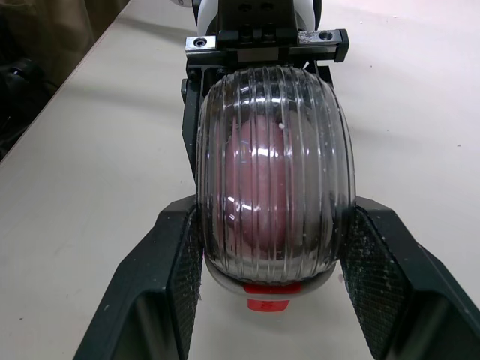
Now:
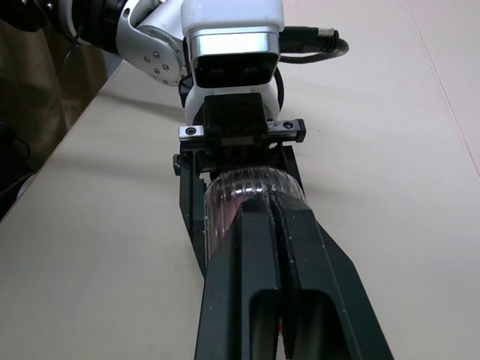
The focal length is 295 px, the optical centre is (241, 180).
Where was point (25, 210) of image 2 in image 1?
[34, 139]
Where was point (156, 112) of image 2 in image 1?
[177, 40]
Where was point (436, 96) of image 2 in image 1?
out of view
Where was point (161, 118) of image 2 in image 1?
[183, 46]
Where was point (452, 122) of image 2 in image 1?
out of view
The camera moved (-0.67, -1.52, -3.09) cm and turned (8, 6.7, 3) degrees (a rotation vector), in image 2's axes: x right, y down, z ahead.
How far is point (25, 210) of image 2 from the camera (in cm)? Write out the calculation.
In image 1: (34, 139)
Lens distortion: small
Without the rotation = (34, 139) rotated by (-8, -6.7, -3) degrees = (-21, 191)
Shift in x = -21 − 25 = -46 px
Pixels from centre = -21 − 241 = -262 px
Depth = (focal length × move right − pixels from centre × move ahead) ÷ shift = (295 × (-0.67) − (-262) × (-3.09)) ÷ (-46) = (-197.65 − 809.58) ÷ (-46) = -1007.23 ÷ (-46) = 21.9 cm
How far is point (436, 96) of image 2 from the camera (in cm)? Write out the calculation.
In image 1: out of view, so can't triangulate
Depth ≈ 34.0 cm
